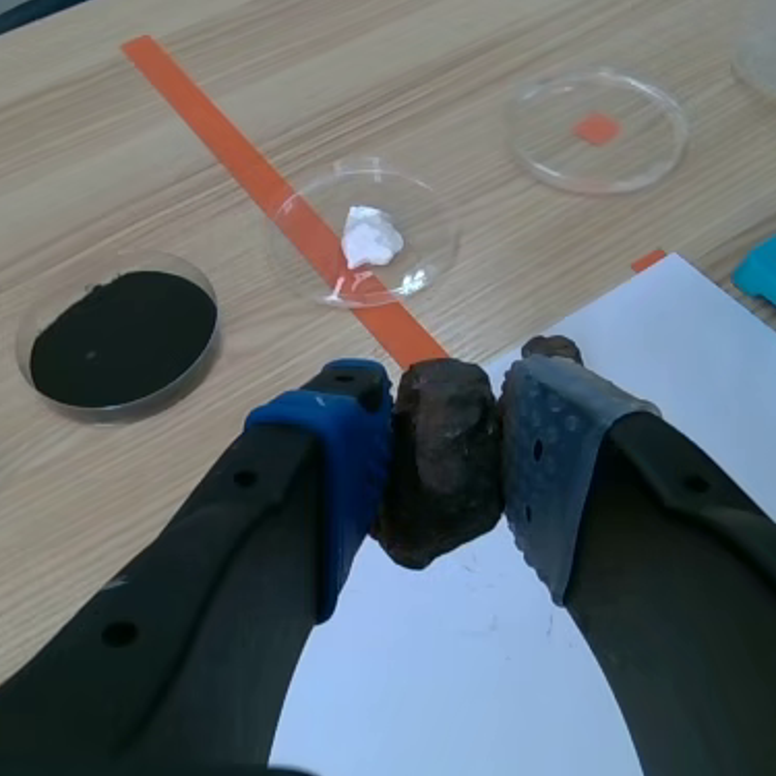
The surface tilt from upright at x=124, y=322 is 88 degrees.
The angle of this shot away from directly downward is 35 degrees.
